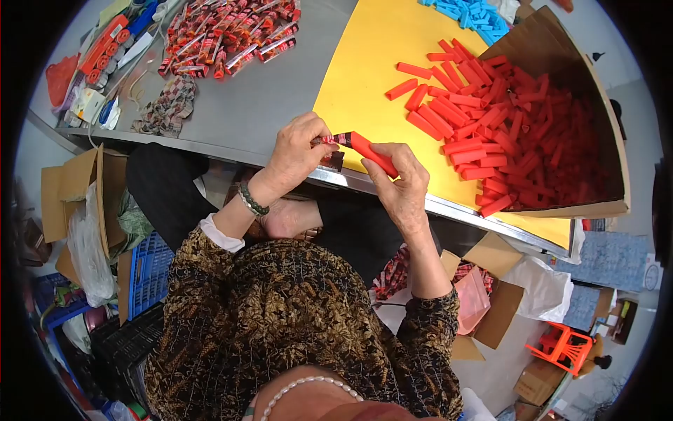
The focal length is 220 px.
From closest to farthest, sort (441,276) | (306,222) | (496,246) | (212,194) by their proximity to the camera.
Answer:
(441,276), (306,222), (496,246), (212,194)

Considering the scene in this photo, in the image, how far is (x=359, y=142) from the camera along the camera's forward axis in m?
0.270

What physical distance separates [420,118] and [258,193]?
0.333m

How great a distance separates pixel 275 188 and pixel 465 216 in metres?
0.372

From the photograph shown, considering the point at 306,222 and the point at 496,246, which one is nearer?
the point at 306,222

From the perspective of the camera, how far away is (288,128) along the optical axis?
24.6 cm

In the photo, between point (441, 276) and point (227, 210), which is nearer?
point (227, 210)

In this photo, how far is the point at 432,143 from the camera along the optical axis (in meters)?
0.403

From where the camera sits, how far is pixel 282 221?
18.51 inches

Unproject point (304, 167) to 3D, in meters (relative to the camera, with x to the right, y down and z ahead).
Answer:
(-0.047, -0.058, 0.267)

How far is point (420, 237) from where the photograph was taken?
28.4 cm

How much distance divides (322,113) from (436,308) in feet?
1.296

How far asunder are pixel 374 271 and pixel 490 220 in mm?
301

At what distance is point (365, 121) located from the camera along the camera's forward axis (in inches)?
15.01

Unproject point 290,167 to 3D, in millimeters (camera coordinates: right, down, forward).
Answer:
(-63, -56, 258)

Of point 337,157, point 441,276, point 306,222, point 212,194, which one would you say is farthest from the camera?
point 212,194

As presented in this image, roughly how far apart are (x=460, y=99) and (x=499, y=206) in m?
0.259

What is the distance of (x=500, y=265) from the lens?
0.725m

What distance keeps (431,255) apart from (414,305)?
112 mm

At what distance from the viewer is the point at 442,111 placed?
1.247ft

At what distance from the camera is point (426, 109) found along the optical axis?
1.211 ft

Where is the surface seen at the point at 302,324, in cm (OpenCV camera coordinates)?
(-4.9, 14.2, 24.7)

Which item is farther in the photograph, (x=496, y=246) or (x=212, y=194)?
(x=212, y=194)
